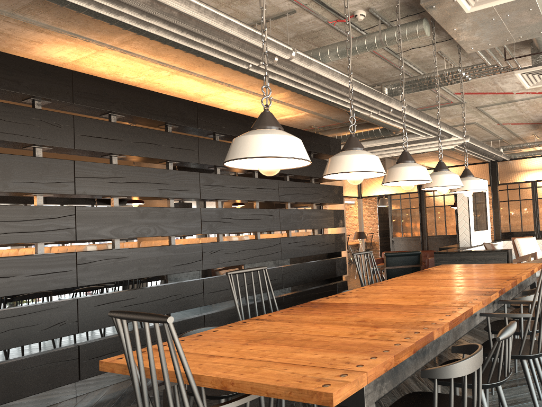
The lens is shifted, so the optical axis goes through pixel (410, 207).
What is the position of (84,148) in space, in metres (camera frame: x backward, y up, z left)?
(-3.79, 0.51, 2.81)

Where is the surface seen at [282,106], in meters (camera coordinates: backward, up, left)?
(-6.44, 1.48, 1.87)

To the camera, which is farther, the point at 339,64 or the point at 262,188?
the point at 262,188

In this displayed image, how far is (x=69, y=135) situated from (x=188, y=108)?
1.23m

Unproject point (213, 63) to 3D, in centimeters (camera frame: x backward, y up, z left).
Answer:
(-468, 153, 210)

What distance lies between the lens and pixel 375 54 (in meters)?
4.69

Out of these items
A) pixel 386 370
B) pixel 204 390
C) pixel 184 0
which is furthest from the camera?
pixel 184 0

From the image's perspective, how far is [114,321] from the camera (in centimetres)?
151

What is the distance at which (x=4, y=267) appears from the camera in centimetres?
325

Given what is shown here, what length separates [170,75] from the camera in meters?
4.96

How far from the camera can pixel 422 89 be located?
5303 millimetres

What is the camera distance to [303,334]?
2024mm

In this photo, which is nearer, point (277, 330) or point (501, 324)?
point (277, 330)

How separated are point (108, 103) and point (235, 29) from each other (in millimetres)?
1760

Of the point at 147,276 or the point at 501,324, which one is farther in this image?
the point at 147,276

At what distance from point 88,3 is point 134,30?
19.8 inches

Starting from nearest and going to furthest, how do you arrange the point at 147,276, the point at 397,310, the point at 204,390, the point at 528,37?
the point at 204,390, the point at 397,310, the point at 528,37, the point at 147,276

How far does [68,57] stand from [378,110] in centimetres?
324

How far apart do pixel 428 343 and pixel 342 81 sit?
3.13 meters

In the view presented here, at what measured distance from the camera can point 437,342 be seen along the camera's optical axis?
2.10 m

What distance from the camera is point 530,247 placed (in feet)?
28.9

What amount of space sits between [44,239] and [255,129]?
2.87 m

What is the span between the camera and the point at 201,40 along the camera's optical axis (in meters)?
3.28
